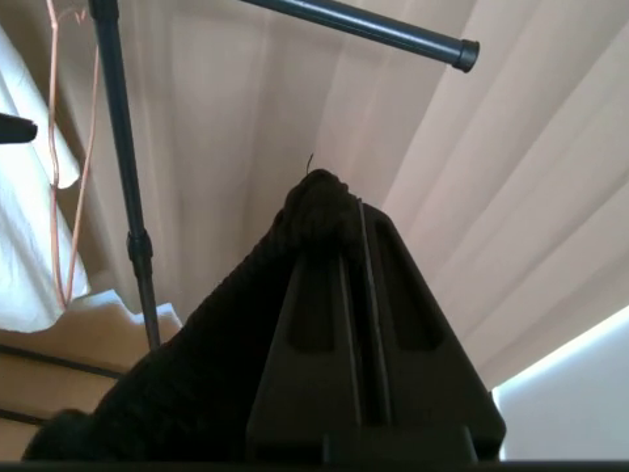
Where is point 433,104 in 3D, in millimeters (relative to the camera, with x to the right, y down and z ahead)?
(182, -203, 656)

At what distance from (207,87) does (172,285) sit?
2.330 ft

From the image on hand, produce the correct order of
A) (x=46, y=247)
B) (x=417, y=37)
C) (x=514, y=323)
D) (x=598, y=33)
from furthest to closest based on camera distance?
(x=514, y=323)
(x=46, y=247)
(x=598, y=33)
(x=417, y=37)

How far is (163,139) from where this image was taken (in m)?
0.816

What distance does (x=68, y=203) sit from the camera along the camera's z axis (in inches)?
34.92

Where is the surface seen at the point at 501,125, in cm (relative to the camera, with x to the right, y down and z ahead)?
(29.1, -17.3, 66.4)

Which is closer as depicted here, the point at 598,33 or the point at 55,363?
the point at 598,33

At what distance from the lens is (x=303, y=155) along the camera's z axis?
30.44 inches

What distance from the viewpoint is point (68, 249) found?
829mm

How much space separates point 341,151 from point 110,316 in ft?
3.210

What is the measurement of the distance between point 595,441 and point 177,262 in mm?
1097

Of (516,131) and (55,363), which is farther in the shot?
(55,363)

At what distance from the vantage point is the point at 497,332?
1.147 metres

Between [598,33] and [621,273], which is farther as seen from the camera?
[621,273]

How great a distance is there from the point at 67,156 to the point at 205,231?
0.373 m

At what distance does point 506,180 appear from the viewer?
746 mm

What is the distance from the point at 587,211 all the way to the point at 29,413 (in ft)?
4.559

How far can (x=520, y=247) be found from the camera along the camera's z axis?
87.3cm

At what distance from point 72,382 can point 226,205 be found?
0.721 meters

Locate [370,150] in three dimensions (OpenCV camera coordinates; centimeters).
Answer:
(9.7, -15.0, 74.7)

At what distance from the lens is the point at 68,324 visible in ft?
4.206

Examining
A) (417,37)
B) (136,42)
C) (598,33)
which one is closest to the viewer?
(417,37)

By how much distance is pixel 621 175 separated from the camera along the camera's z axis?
2.277ft
